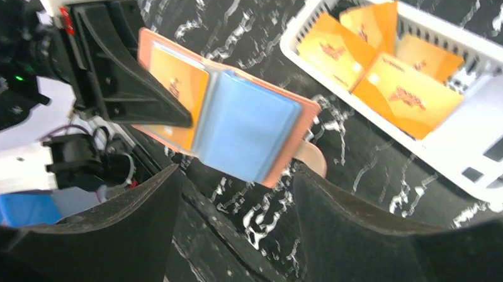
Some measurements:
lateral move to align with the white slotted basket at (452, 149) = 19.6 centimetres to the right
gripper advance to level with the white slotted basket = 6.3 centimetres
